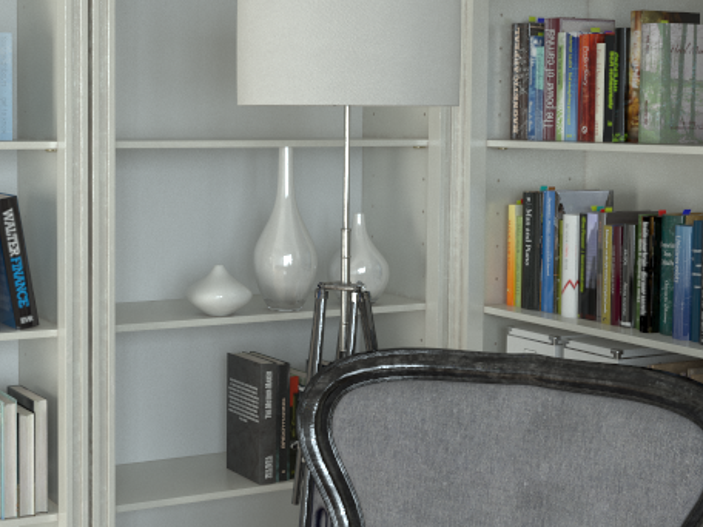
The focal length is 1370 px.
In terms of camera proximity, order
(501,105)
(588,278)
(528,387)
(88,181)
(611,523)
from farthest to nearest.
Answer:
(501,105), (588,278), (88,181), (528,387), (611,523)

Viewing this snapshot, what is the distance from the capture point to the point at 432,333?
3.43 meters

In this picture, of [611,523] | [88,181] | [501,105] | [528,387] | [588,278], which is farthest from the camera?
[501,105]

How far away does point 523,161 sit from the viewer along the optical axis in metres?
3.47

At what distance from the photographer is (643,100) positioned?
9.99ft

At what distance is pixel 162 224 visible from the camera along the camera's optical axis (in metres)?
3.40

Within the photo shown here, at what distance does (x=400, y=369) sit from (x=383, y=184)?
1165 millimetres

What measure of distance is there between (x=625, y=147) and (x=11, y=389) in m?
1.45

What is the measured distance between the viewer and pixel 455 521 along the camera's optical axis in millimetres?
2418

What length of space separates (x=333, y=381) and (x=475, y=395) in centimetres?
25

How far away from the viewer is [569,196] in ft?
10.8

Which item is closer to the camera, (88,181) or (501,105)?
(88,181)

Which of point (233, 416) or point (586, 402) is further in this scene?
point (233, 416)

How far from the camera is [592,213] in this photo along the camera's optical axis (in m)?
3.24

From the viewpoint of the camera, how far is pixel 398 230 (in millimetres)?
3575

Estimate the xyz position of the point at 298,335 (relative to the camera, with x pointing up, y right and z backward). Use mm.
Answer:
(-190, -143, -3648)

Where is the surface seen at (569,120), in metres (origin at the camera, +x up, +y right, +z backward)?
(0.33, 0.50, -3.25)

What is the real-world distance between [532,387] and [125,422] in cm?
129

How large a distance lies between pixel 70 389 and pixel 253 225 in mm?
815

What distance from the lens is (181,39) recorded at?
3377 millimetres

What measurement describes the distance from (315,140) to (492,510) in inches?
44.9

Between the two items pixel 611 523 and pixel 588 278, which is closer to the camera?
pixel 611 523

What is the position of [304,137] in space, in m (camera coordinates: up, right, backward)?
(0.32, -0.12, -3.52)
